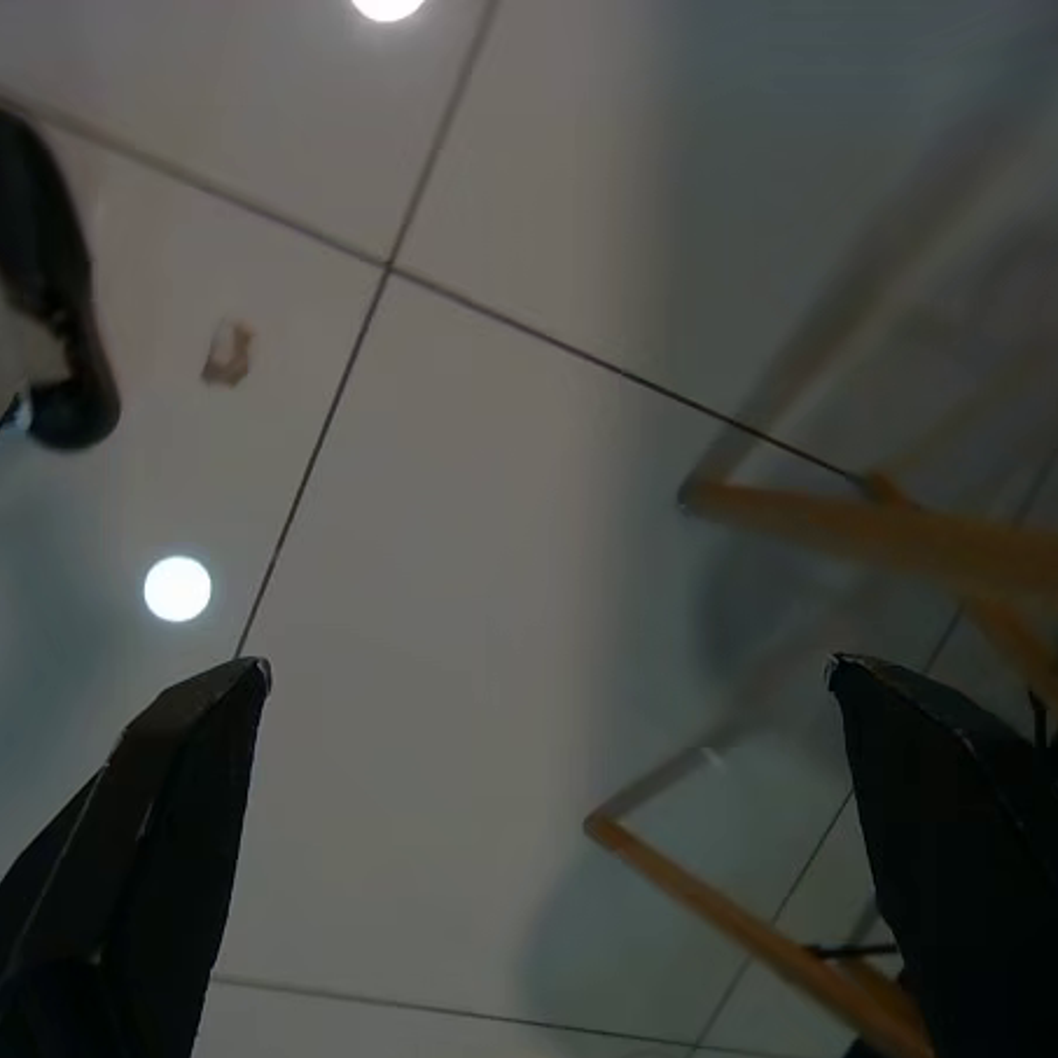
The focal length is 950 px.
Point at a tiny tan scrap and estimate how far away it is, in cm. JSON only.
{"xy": [225, 351], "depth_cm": 63.0}
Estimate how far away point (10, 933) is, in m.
0.068
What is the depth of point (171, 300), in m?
0.611
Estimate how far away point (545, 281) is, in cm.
66.4
